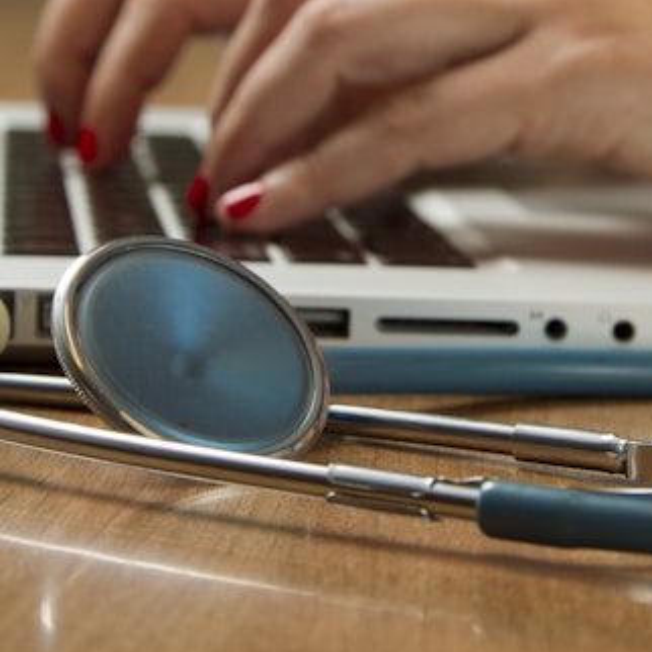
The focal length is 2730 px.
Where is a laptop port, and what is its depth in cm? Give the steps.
Location: (448, 327)
Endpoints: (377, 324), (519, 329)
Size in pixels = sqrt((519 - 377)^2 + (329 - 324)^2) = 142 px
Actual size: about 2.5 cm
Depth = focal length * actual size / size in pixels = 2730 * 2.5 / 142 = 48.1 cm
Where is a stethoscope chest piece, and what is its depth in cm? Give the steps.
Location: (189, 349)
Endpoints: (57, 288), (324, 414)
Size in pixels = sqrt((324 - 57)^2 + (414 - 288)^2) = 295 px
Actual size: about 4.6 cm
Depth = focal length * actual size / size in pixels = 2730 * 4.6 / 295 = 42.6 cm
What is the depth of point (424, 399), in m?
0.47
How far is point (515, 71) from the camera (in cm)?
58.6
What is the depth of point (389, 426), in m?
0.43
